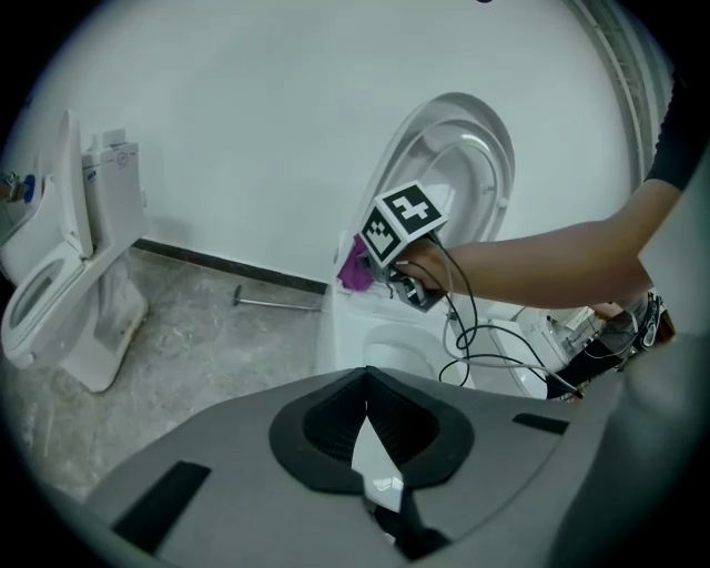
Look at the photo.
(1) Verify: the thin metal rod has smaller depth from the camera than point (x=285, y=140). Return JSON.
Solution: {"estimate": false}
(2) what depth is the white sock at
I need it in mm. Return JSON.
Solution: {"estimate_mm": null}
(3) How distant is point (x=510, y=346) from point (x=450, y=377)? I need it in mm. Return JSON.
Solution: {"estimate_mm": 461}
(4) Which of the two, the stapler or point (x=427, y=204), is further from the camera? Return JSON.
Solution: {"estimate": null}
